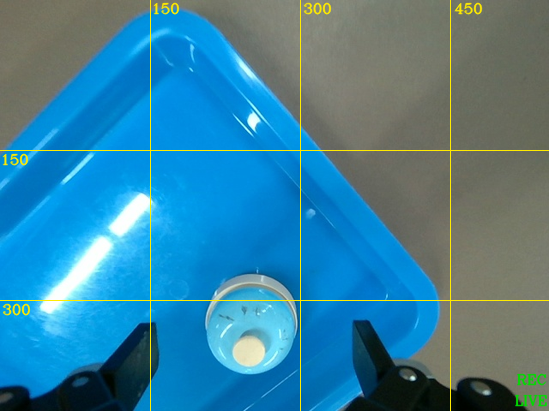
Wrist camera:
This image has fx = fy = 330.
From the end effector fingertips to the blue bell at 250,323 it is 46 mm.
